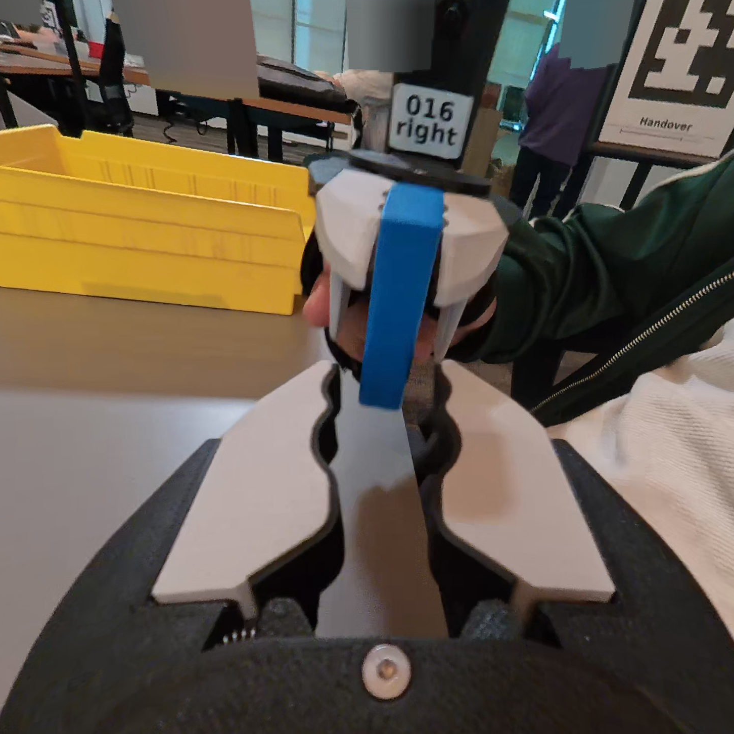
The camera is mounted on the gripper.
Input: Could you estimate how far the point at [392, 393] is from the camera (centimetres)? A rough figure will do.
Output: 12cm
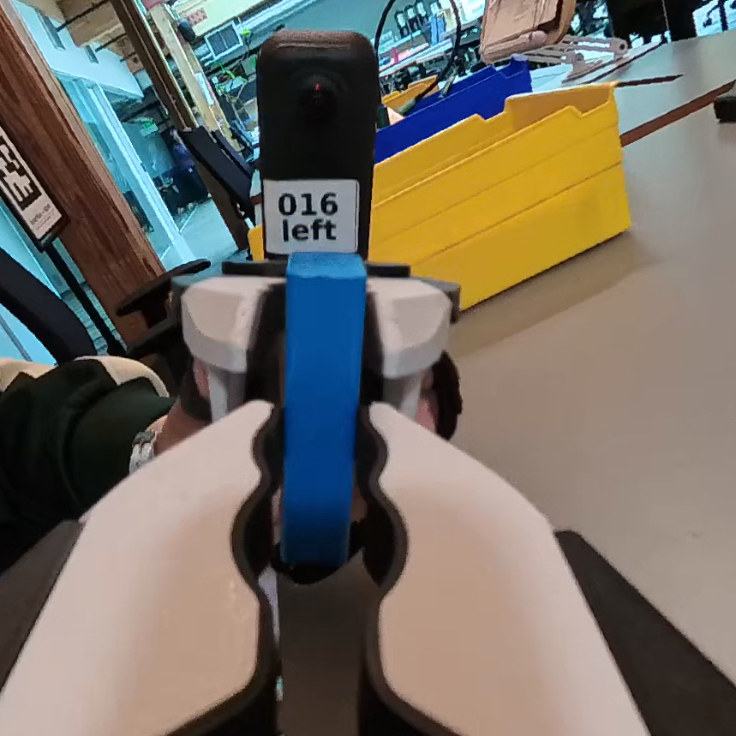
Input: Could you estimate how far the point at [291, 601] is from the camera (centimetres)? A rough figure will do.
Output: 31cm
